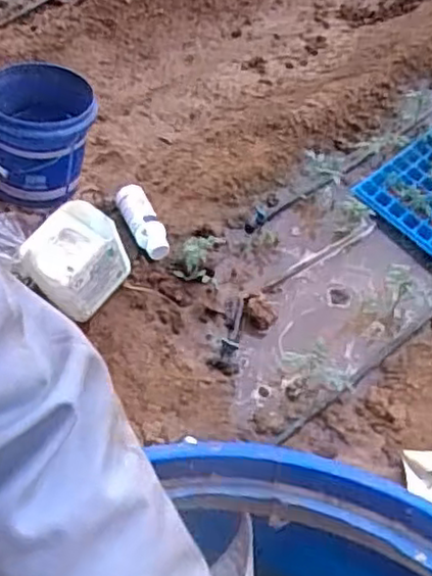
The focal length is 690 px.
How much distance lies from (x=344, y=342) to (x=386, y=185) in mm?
432

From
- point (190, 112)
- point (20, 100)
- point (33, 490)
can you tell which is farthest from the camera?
point (190, 112)

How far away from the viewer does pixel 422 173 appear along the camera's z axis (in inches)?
69.83

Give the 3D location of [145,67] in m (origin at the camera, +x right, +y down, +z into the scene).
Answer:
(-0.204, -0.642, 1.957)

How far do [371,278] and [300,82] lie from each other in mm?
662

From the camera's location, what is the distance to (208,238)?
153.9cm

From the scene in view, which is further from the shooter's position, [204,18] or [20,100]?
[204,18]

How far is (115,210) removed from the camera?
1.62m

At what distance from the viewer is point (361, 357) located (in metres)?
1.56

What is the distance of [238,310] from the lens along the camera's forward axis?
5.134 ft

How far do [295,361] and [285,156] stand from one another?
1.705 ft

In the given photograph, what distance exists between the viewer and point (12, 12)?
1.93m

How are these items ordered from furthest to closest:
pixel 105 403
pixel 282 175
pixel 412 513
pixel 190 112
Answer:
1. pixel 190 112
2. pixel 282 175
3. pixel 412 513
4. pixel 105 403

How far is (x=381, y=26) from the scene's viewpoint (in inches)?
82.93

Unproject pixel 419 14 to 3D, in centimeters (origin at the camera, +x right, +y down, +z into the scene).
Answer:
(61.7, -83.8, 212.4)

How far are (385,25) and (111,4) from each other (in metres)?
0.84

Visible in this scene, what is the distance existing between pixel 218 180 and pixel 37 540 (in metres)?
1.46

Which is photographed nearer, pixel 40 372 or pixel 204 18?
pixel 40 372

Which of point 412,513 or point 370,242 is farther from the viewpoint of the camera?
point 370,242

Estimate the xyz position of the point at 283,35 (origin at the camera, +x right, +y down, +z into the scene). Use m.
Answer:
(0.204, -0.771, 2.079)

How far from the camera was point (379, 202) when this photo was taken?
5.662 ft

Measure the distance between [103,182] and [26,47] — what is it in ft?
1.53

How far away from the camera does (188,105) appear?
1.92m
